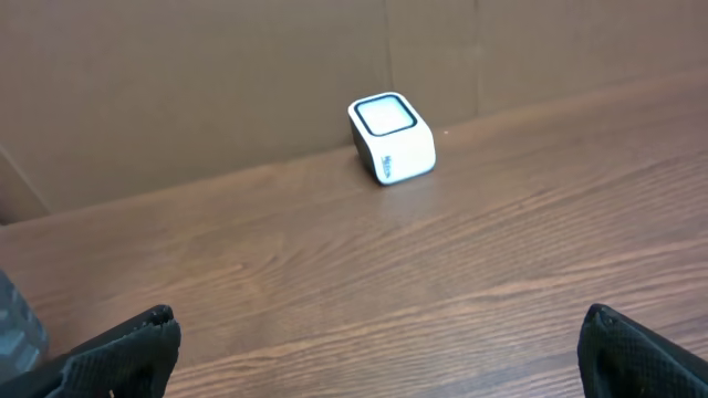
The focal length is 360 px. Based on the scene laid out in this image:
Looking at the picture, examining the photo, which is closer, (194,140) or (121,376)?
(121,376)

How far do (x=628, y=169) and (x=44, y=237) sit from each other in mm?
820

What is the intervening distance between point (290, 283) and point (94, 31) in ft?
1.543

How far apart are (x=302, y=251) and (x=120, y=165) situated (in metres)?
0.428

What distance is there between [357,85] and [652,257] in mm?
450

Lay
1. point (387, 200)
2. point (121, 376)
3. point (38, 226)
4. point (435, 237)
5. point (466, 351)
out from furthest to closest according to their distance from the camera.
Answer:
1. point (38, 226)
2. point (387, 200)
3. point (435, 237)
4. point (466, 351)
5. point (121, 376)

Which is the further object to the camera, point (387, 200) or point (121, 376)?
point (387, 200)

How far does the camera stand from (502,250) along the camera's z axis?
1.170ft

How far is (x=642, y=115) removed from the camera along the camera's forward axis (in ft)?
1.766

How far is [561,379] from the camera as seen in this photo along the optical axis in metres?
0.246

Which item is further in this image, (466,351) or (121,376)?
(466,351)

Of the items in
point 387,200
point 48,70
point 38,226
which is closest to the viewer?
point 387,200

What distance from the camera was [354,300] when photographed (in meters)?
0.336

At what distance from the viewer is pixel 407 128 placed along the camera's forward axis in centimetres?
48.6

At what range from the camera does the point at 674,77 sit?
24.97 inches

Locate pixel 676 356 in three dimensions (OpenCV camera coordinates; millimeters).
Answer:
(60, 29, 66)

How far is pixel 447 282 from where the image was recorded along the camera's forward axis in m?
0.335

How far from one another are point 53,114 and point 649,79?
1.025m

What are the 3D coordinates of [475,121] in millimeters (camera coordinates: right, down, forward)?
(209, -138, 625)

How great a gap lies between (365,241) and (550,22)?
0.491 m

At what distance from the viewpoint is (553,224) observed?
37.4 centimetres

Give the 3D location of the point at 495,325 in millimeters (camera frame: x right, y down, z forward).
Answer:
(113, 102, 289)

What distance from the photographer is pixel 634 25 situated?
0.606 metres
